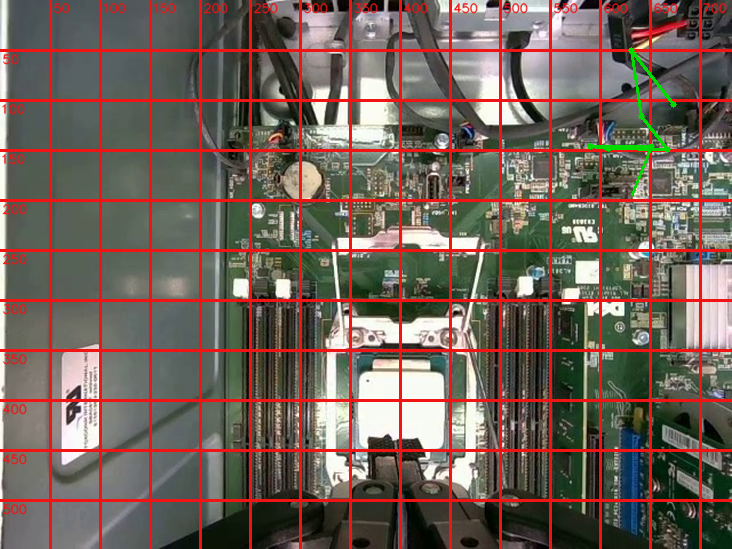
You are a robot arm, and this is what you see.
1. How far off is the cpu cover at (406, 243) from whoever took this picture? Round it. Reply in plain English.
Depth: 22 cm.
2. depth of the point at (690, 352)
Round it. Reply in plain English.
Close to 22 cm.
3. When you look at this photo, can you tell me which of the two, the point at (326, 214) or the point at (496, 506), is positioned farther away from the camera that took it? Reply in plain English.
The point at (326, 214) lies farther out.
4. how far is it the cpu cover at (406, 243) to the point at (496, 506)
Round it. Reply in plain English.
Roughly 14 cm in a straight line.
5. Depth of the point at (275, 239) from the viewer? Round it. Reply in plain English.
Depth: 23 cm.
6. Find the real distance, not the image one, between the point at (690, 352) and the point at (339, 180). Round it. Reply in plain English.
20 cm
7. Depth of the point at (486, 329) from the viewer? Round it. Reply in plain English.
It's about 23 cm away.
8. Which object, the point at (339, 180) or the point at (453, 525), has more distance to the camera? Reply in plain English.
Looks like the point at (339, 180).
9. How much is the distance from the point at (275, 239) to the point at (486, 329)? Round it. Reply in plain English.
It's about 12 cm.
